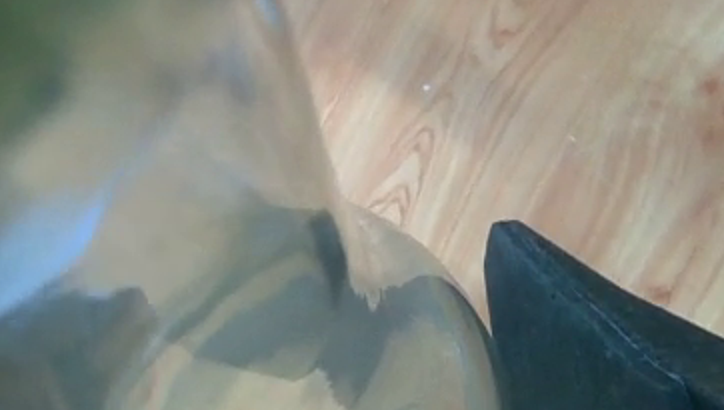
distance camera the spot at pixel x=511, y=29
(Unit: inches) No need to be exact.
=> around 15 inches
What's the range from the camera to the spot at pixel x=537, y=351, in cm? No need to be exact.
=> around 12 centimetres
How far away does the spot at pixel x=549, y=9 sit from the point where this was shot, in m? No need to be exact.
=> around 0.37 metres
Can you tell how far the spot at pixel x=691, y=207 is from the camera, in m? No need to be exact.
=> around 0.33 metres
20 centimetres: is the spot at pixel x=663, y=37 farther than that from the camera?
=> yes
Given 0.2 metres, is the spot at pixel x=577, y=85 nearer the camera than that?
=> no
